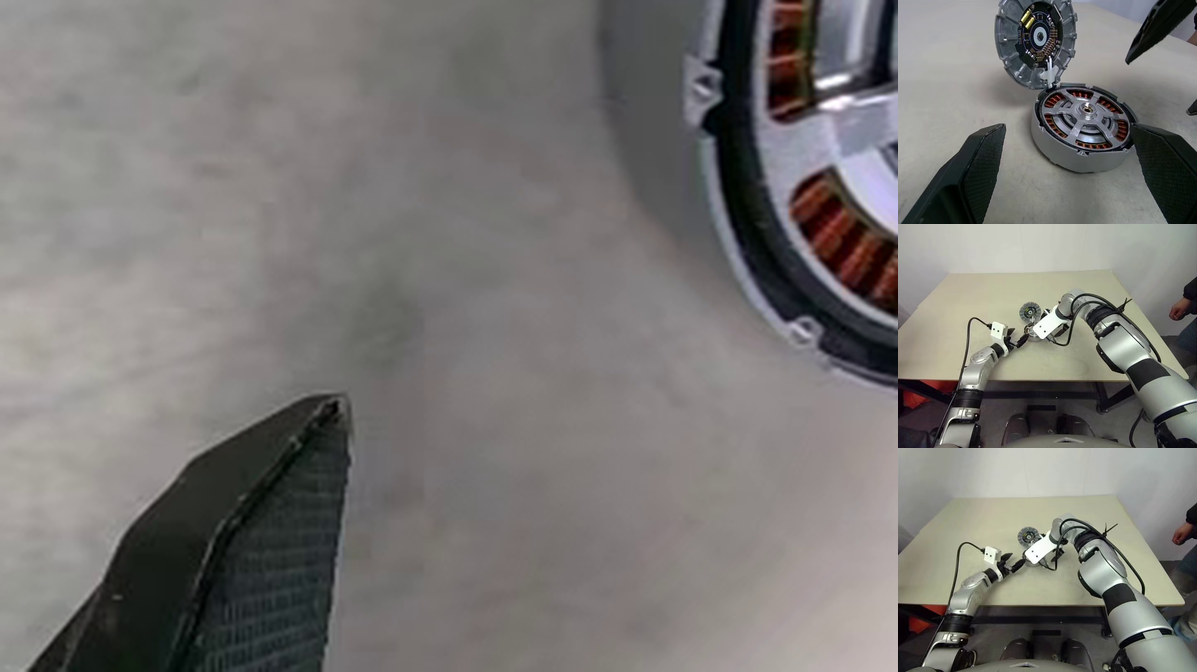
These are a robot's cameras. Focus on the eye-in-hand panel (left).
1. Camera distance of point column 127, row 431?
5.2 inches
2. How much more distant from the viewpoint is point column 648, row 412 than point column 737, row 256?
1.3 inches
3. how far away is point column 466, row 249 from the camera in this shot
5.5 inches
